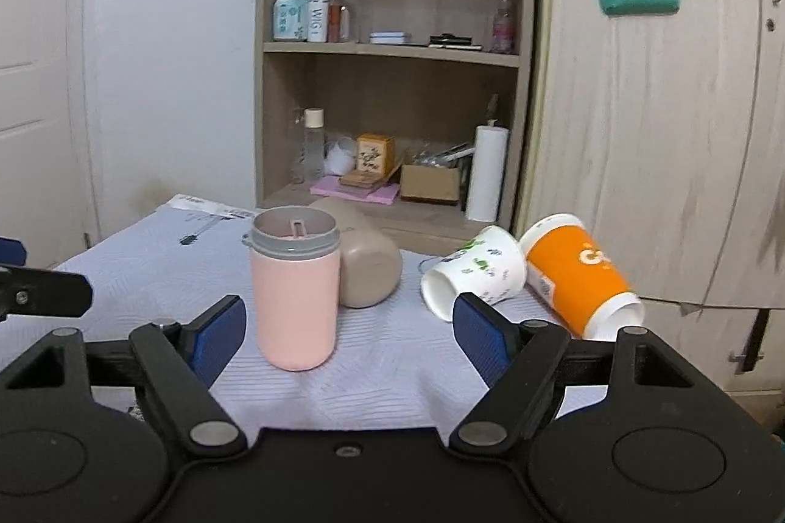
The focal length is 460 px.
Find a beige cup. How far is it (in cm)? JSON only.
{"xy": [369, 268], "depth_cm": 38.7}
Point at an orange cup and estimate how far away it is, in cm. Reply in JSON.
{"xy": [581, 274], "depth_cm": 36.3}
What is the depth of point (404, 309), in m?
0.41
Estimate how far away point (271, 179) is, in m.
0.93
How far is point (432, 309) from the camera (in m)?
0.41
